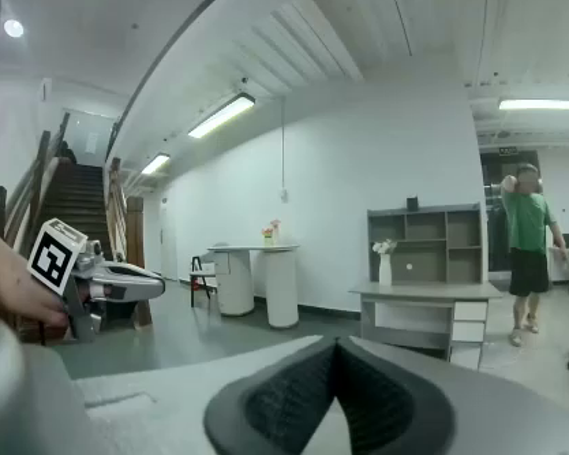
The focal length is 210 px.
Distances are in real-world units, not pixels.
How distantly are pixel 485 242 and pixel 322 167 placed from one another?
1.644 m

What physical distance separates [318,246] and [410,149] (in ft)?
4.191

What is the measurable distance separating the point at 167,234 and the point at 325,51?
443.9 centimetres

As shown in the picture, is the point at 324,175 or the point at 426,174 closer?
the point at 426,174

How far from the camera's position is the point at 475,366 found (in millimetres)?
784

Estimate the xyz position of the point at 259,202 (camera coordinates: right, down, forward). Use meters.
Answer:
(-0.311, -0.306, 2.621)

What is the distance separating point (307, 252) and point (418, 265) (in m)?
1.112

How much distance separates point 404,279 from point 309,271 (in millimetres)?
979

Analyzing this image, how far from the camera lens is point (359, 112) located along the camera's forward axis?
5.981 feet

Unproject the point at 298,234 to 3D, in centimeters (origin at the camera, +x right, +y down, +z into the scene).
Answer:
(14.4, 7.4, 223.5)

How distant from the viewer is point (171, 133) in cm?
328.7

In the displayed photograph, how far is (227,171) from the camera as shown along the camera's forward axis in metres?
3.097

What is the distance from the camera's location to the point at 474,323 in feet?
2.740

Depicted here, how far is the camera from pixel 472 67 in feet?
4.349

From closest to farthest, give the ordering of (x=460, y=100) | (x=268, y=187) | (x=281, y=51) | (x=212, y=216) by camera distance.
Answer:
1. (x=460, y=100)
2. (x=281, y=51)
3. (x=268, y=187)
4. (x=212, y=216)

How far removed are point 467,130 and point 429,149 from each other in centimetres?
38.2

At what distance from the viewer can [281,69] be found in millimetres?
2032

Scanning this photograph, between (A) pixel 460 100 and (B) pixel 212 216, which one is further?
(B) pixel 212 216

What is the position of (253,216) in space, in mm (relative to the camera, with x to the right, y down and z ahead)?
(-403, -139, 2687)

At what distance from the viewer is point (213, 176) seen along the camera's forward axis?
332.6 cm

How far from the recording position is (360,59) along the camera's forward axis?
1.730 m

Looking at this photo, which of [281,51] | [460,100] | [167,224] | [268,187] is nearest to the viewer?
[460,100]

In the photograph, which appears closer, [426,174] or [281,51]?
[426,174]
